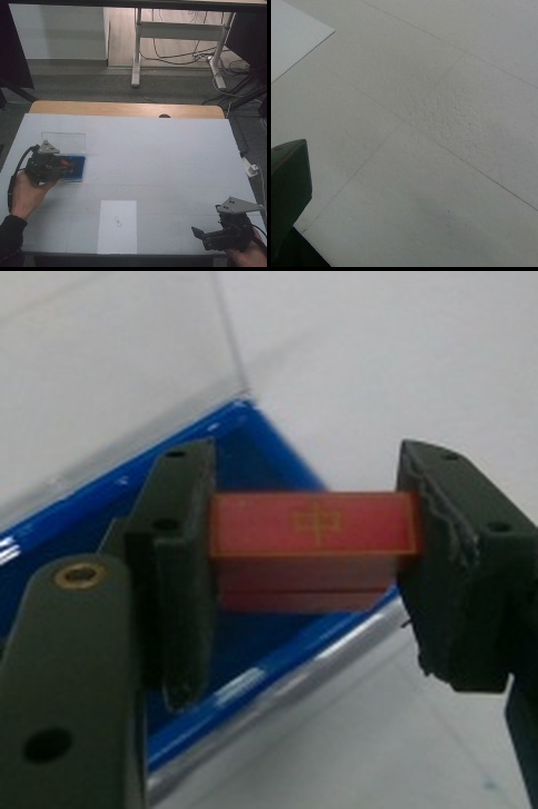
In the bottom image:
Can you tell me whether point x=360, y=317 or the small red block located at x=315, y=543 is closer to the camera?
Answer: the small red block located at x=315, y=543
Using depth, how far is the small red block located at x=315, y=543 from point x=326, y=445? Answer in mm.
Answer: about 110 mm
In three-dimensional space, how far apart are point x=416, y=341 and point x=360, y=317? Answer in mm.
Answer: about 24 mm
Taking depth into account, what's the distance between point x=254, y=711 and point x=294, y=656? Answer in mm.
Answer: about 23 mm
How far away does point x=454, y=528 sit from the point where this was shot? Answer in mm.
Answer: about 88 mm
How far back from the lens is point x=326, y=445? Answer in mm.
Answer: about 203 mm
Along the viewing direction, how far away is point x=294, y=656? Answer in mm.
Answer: about 155 mm
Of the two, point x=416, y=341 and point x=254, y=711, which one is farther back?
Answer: point x=416, y=341
